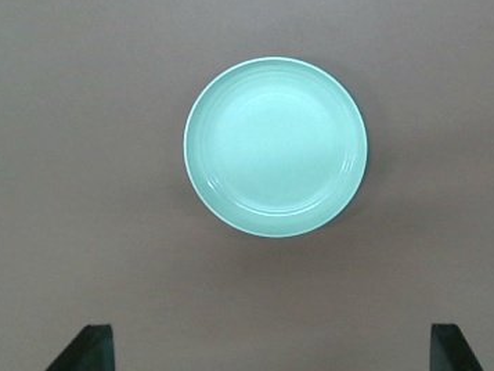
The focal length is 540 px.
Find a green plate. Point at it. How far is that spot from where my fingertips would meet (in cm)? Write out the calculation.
Where the fingertips would meet: pixel (273, 336), depth ~ 16.4 cm
Green plate: pixel (274, 148), depth ~ 59.8 cm
Forward = object depth - fingertip depth = 59.8 - 16.4 = 43.4 cm
Right of the fingertips ~ -2.6 cm
Down from the fingertips ~ -4.5 cm
Distance = sqrt(forward**2 + right**2 + down**2) = sqrt(43.4**2 + (-2.6)**2 + (-4.5)**2) = 43.7 cm
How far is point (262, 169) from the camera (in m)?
0.600
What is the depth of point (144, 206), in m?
0.613
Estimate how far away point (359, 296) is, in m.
0.631
